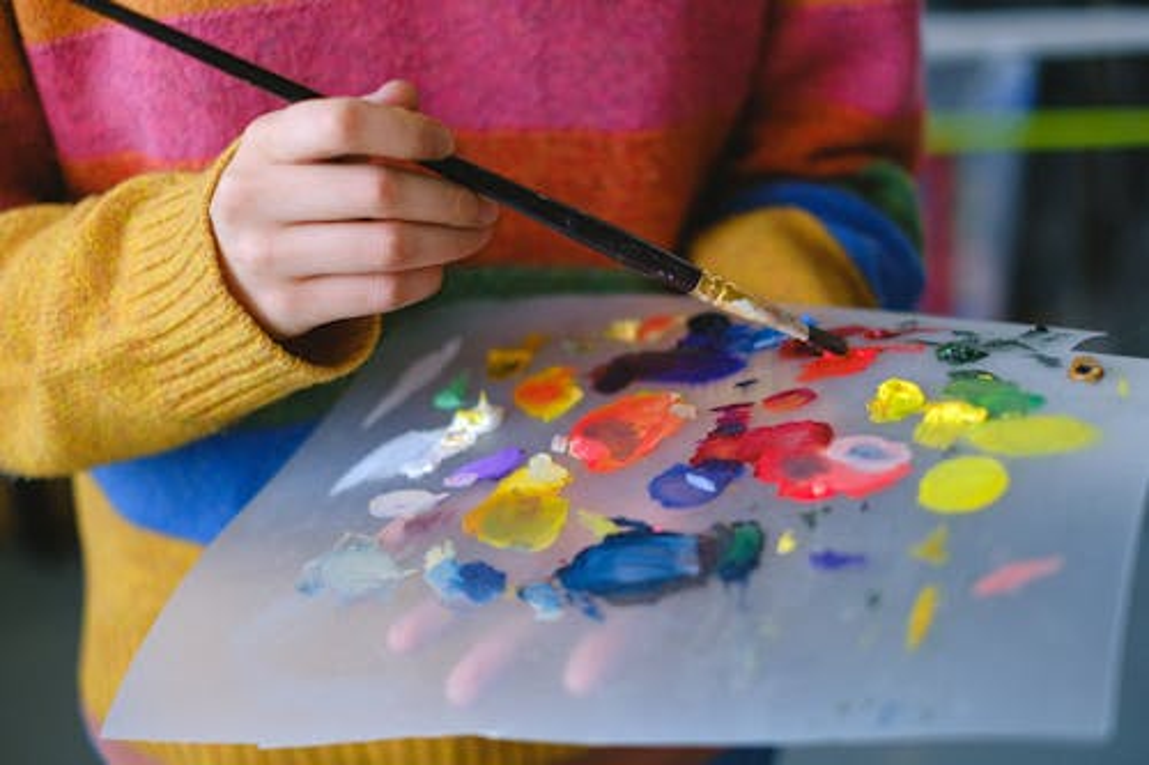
Give me the direct distance from the point at column 561, row 364 to the smeared paint at pixel column 658, row 563. Tell me briefly.
They're about 14.4 centimeters apart.
For this image, determine the depth of the knit ribbed cuff at pixel column 210, row 315. Tell me briefly.
It's about 60.8 centimeters away.
Which object lies further away from the lens, the point at column 561, row 364 or the point at column 575, row 593? Tell me briefly.
The point at column 561, row 364, it's more distant.
Relative to the camera, is the point at column 807, row 651 farther off than the point at column 302, row 350? Answer yes or no.
No.
How much distance separates the camera from the smeared paint at pixel column 658, row 563? Tell me briefly.
It's about 56.9 centimeters away.
